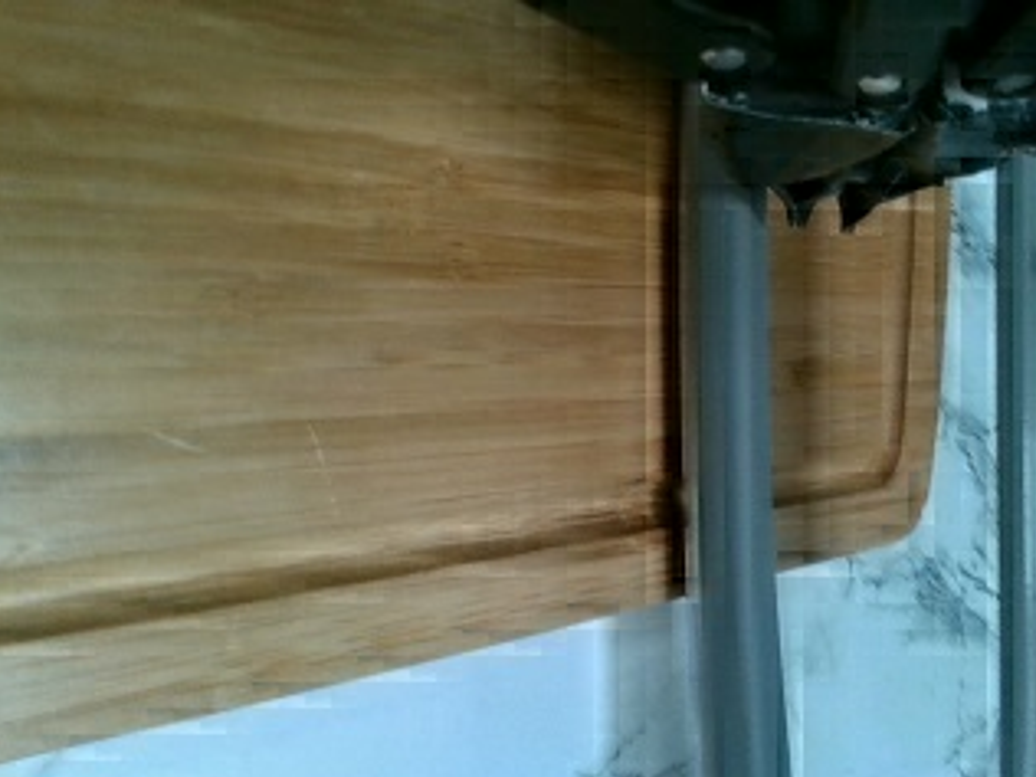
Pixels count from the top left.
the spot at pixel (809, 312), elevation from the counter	1.9 cm.
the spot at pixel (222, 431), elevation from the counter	1.8 cm.
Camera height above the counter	16.4 cm.
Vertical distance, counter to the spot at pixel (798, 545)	1.9 cm.
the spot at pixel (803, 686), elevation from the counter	0.0 cm.
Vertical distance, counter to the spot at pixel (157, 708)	1.8 cm.
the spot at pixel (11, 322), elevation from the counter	1.7 cm.
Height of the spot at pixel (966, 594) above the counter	0.0 cm.
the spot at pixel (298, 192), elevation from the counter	1.7 cm.
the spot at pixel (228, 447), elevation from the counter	1.8 cm.
